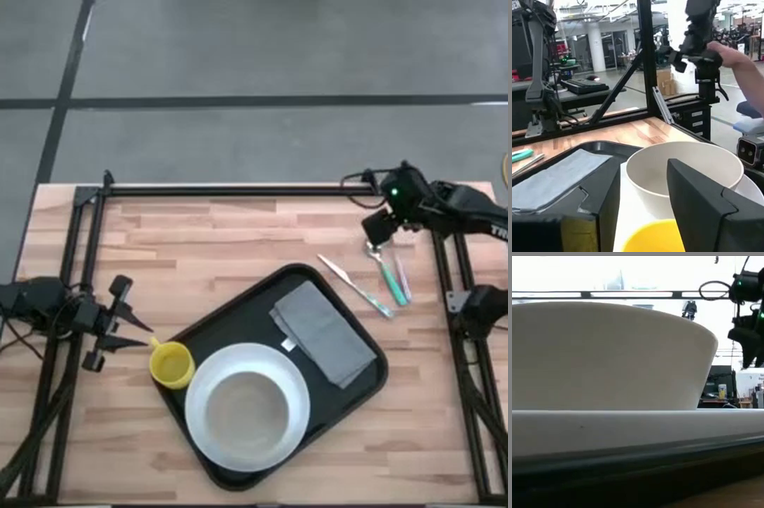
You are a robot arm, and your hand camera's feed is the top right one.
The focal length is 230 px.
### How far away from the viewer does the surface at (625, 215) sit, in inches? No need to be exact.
~13 inches

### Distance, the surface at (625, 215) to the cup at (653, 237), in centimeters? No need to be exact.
~14 centimeters

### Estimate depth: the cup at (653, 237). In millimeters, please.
~206 millimeters

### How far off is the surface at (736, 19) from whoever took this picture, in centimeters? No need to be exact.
~435 centimeters

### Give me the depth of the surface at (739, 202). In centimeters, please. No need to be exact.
~7 centimeters

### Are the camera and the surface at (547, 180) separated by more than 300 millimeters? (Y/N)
Y

